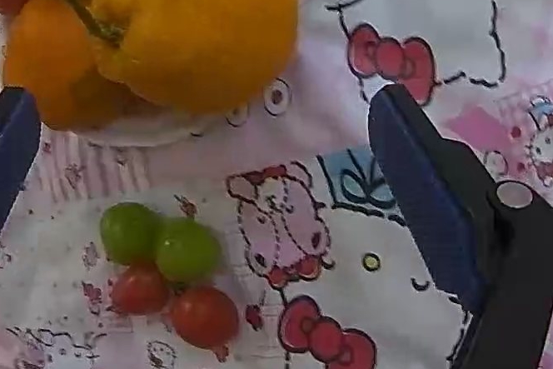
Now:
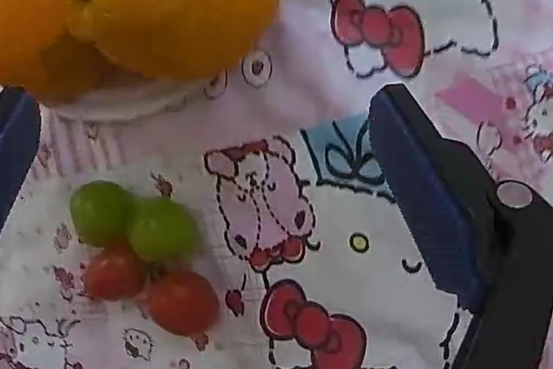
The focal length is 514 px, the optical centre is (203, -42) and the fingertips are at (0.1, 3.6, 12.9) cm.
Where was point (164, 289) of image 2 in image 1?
[186, 304]
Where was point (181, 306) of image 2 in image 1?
[202, 320]
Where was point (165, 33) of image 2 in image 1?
[188, 73]
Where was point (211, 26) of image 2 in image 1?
[232, 59]
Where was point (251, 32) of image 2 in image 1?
[270, 65]
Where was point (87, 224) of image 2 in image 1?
[114, 244]
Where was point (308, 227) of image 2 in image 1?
[323, 247]
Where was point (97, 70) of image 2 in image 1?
[124, 99]
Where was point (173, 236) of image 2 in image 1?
[196, 255]
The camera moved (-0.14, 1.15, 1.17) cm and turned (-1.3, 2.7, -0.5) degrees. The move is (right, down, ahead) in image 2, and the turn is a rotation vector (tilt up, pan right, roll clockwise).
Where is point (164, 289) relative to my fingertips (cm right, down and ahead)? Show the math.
In image 1: (186, 304)
Lens distortion: too large to triangulate
Estimated depth ≈ 19.9 cm
Right of the camera ≈ -1.8 cm
Down from the camera ≈ 15.2 cm
Offset = (right, down, depth) - fingertips = (-1.8, 15.2, 19.9) - (0.1, 3.6, 12.9) = (-1.9, 11.6, 7.0) cm
Between the fingers? no
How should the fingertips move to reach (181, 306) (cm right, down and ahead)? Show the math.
In image 1: (202, 320)
Lens distortion: too large to triangulate
Estimated depth ≈ 19.1 cm
Right of the camera ≈ -1.0 cm
Down from the camera ≈ 15.5 cm
Offset = (right, down, depth) - fingertips = (-1.0, 15.5, 19.1) - (0.1, 3.6, 12.9) = (-1.1, 11.9, 6.2) cm
Between the fingers? no
